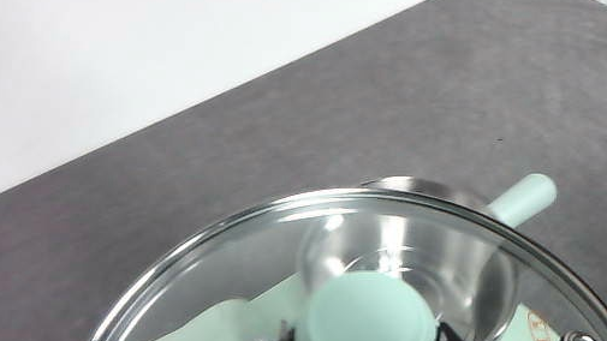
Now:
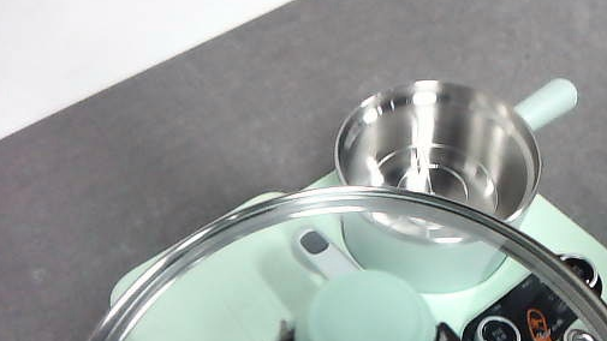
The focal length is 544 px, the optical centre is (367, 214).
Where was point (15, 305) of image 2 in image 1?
out of view
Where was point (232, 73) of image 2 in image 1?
[192, 153]
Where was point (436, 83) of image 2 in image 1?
[407, 179]
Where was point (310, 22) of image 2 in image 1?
[277, 99]
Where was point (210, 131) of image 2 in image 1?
[165, 217]
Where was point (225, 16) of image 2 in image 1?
[187, 92]
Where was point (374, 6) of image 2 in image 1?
[344, 84]
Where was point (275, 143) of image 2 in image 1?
hidden
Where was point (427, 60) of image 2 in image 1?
[398, 141]
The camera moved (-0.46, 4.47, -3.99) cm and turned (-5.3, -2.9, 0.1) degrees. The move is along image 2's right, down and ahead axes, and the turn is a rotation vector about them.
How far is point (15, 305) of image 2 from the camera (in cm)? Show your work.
In image 1: out of view, so can't triangulate
Depth by eye ≈ 50.3 cm
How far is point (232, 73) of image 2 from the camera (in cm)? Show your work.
In image 1: (192, 153)
Lens distortion: small
With the camera's turn undone = (192, 153) rotated by (5.3, 2.9, -0.1) degrees = (219, 103)
Parallax in y = 103 - 73 = 30 px
Pixels from centre = 103 - 214 = -111 px
Depth = (focal length · move down - pixels from centre · move ahead) / parallax = (544 · 4.47 - (-111) · (-3.99)) / 30 = (2431.68 - 442.89) / 30 = 1988.79 / 30 = 66.3 cm
